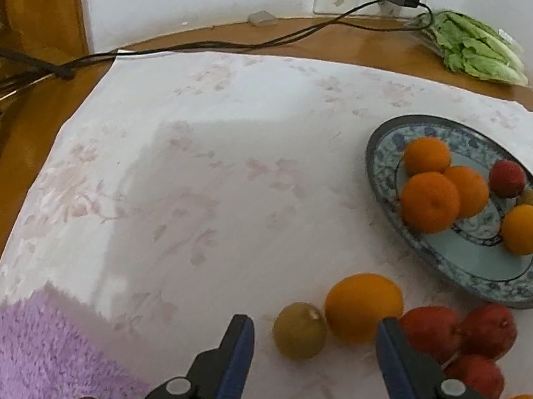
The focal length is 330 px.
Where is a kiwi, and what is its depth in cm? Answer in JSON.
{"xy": [299, 330], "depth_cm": 13.0}
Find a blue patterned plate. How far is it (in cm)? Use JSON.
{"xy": [478, 292], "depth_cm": 16.3}
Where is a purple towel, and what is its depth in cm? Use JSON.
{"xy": [59, 382], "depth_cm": 9.3}
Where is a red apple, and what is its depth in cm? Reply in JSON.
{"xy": [508, 178], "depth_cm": 21.8}
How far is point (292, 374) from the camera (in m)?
0.138
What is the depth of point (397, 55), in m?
0.391
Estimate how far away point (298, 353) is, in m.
0.132
